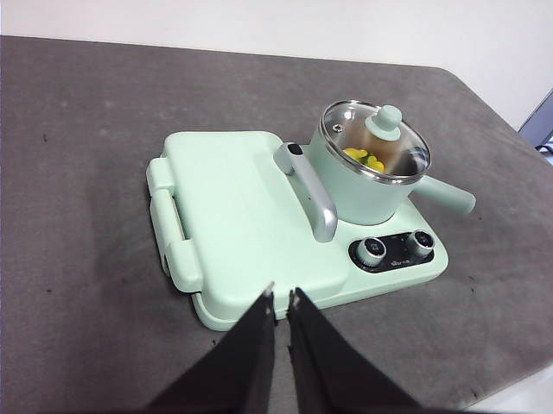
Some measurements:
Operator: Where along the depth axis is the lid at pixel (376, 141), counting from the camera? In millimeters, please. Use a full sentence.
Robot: The lid at pixel (376, 141) appears at a camera distance of 497mm.
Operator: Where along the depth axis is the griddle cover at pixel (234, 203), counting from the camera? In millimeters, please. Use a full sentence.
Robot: The griddle cover at pixel (234, 203) appears at a camera distance of 444mm.
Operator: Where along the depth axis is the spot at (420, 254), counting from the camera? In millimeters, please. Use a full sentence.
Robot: The spot at (420, 254) appears at a camera distance of 512mm.
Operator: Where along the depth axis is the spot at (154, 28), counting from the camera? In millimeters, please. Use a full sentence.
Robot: The spot at (154, 28) appears at a camera distance of 754mm.
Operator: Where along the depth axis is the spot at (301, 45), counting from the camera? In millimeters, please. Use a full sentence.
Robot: The spot at (301, 45) appears at a camera distance of 906mm.
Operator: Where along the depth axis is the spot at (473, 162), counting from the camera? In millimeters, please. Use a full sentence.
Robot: The spot at (473, 162) appears at a camera distance of 836mm.
